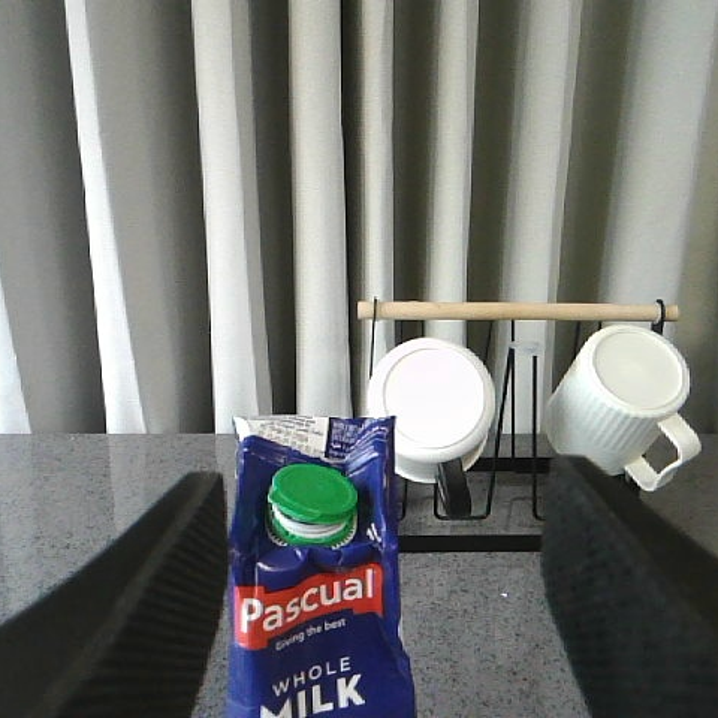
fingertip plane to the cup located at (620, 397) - 34.5 cm
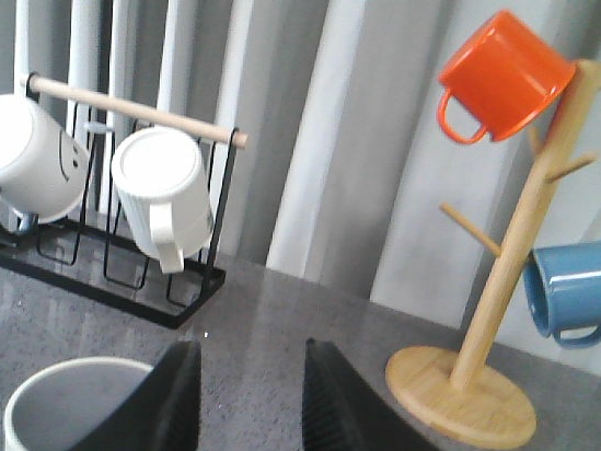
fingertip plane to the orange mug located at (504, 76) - 30.7 cm
